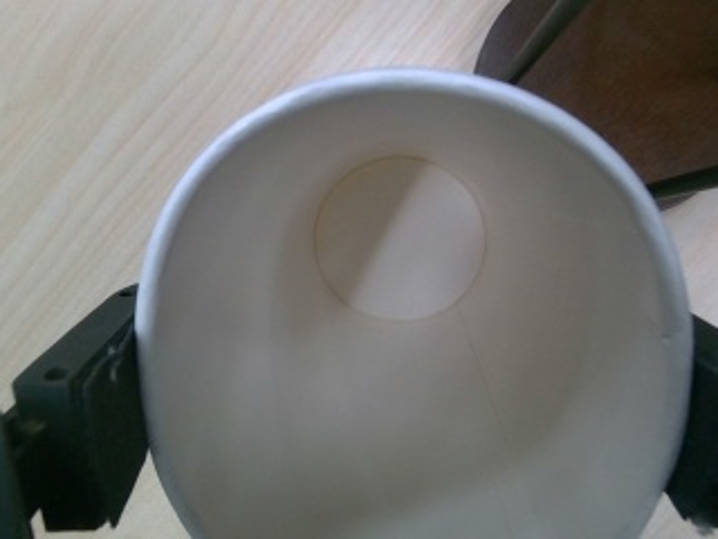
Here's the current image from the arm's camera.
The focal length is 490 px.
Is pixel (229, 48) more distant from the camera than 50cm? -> nope
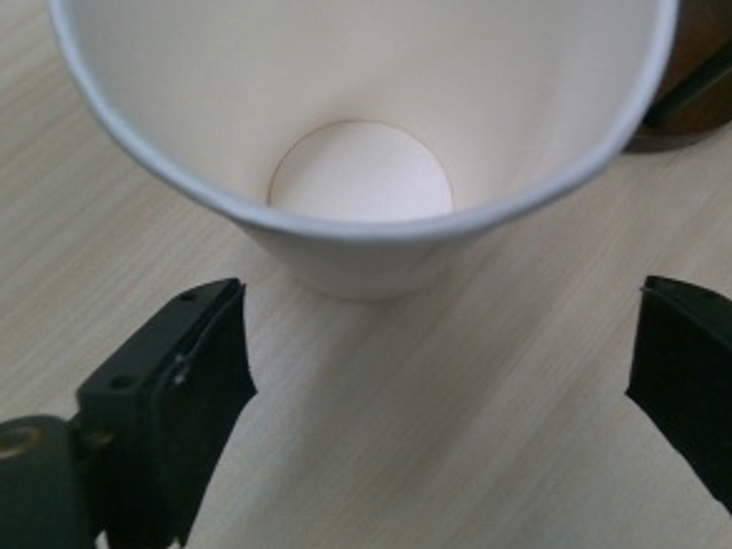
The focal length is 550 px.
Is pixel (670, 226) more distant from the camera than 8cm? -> yep
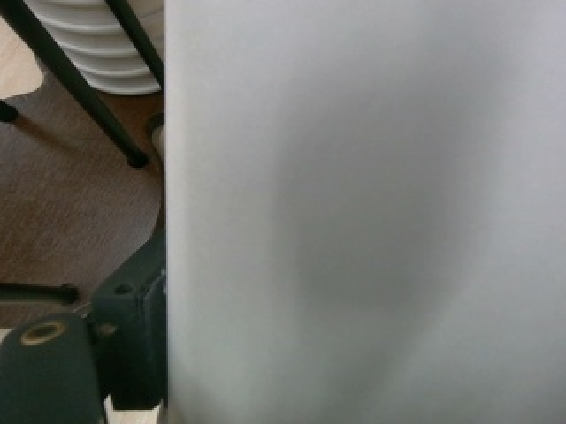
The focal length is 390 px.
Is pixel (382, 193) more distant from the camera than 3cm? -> yep
